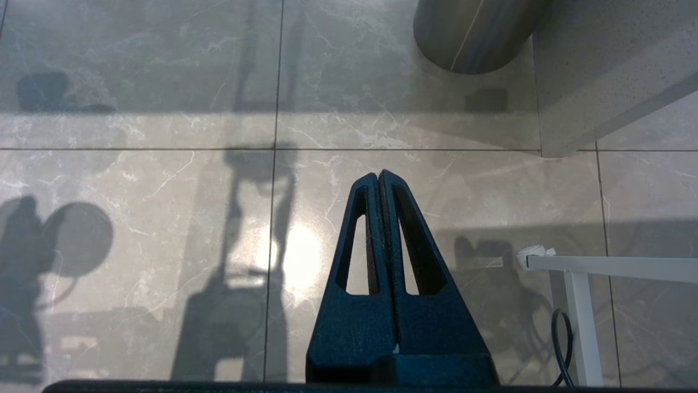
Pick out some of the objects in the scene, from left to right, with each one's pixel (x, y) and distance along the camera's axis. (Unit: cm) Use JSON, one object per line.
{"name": "gray cylindrical trash can", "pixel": [466, 36], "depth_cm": 57.5}
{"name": "white metal frame", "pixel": [576, 269], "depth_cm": 42.1}

